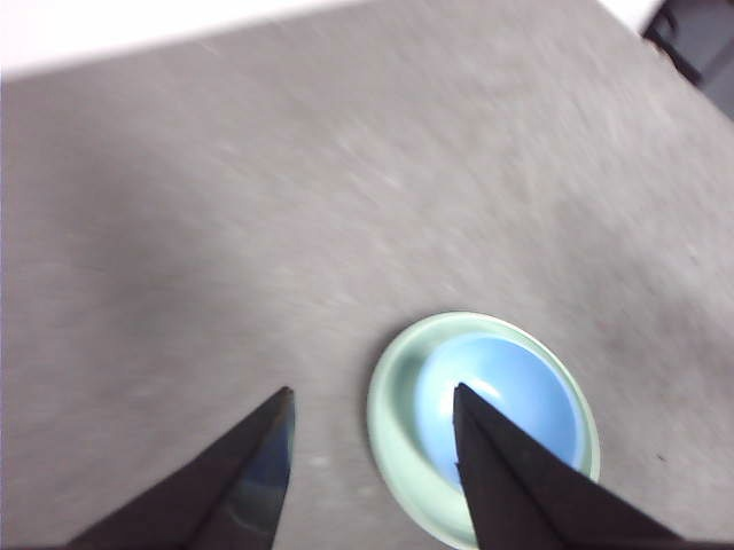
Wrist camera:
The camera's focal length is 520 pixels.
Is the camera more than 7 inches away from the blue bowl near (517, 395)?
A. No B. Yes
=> B.
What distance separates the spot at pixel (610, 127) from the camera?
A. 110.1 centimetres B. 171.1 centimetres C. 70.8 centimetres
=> C.
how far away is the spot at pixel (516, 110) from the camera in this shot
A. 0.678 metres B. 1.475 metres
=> A.
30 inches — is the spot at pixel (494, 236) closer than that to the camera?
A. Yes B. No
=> A.
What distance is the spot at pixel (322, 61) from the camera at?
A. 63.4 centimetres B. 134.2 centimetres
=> A.
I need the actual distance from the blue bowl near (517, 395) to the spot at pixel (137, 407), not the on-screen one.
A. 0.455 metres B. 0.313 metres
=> B.
